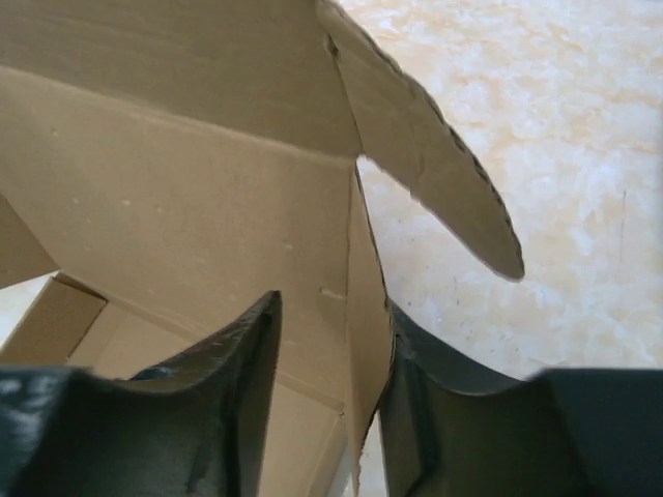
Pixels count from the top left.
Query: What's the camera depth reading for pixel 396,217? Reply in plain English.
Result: Depth: 36.2 centimetres.
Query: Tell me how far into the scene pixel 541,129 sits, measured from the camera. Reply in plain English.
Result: That's 37.2 centimetres.
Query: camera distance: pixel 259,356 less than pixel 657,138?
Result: yes
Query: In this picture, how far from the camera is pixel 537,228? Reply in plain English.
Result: That's 33.7 centimetres.
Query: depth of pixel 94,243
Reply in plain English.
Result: 25.7 centimetres.
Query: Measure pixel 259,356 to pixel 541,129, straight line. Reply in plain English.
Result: ~37.3 centimetres
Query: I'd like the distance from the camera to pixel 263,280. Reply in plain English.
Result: Depth: 20.1 centimetres.
